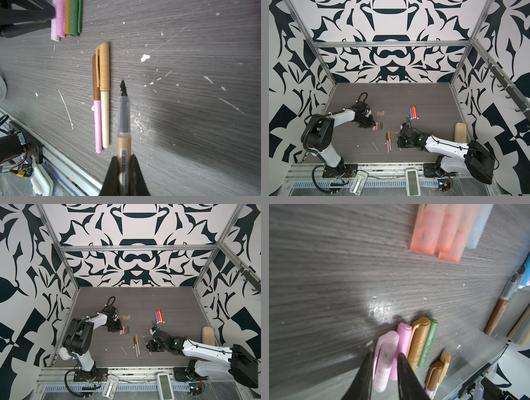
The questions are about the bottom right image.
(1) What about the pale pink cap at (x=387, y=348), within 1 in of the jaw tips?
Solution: Yes
